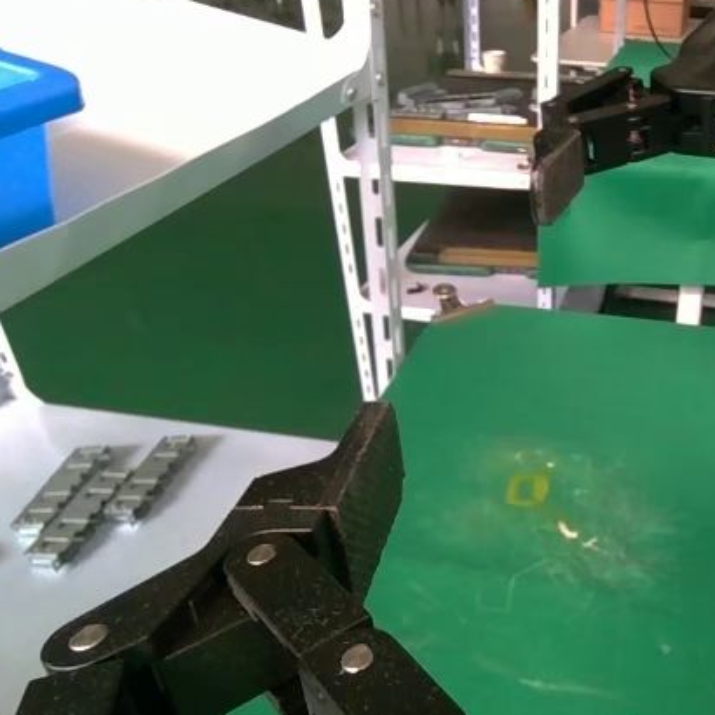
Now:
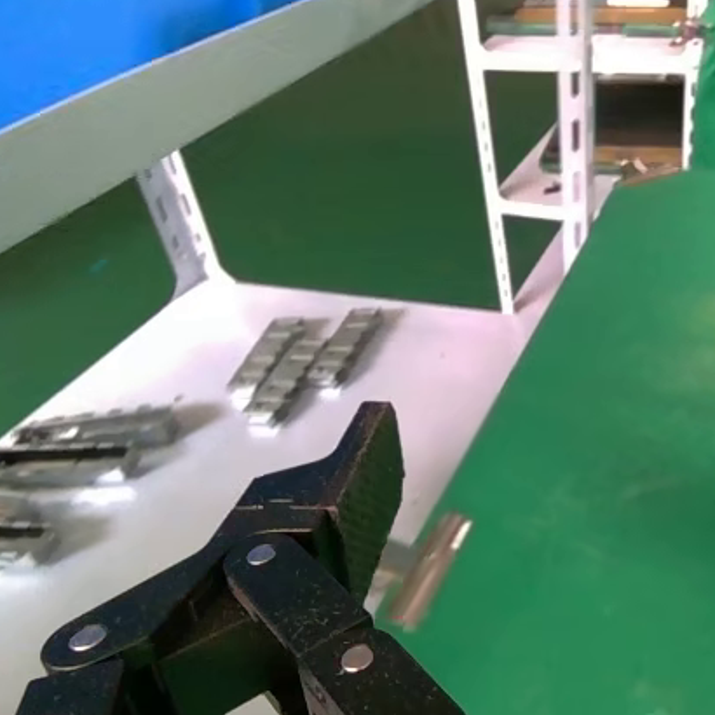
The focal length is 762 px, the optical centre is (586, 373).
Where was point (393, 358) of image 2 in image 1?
[199, 491]
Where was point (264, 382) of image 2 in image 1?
[53, 520]
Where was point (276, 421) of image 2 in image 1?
[61, 562]
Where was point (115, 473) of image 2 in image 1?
out of view
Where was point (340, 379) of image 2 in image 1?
[139, 515]
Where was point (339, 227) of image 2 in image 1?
[200, 315]
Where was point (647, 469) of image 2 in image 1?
[407, 628]
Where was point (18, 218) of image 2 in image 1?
out of view
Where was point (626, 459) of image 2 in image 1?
[389, 617]
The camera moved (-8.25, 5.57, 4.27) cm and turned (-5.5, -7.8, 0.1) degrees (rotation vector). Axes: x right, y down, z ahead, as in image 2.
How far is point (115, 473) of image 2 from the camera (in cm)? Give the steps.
Same point in image 1: out of view, so can't triangulate
Depth ≈ 61.0 cm
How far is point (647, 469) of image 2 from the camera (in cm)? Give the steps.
Same point in image 1: (407, 628)
Lens distortion: small
With the camera's turn undone = (407, 628) rotated by (5.5, 7.8, -0.1) degrees = (517, 545)
Shift in x = 517 - 647 = -130 px
Pixels from centre = 517 - 586 = -69 px
Depth = (focal length × move right - pixels from centre × move ahead) / shift = (762 × (-8.25) - (-69) × 4.27) / (-130) = (-6286.5 - (-294.63)) / (-130) = -5991.87 / (-130) = 46.1 cm
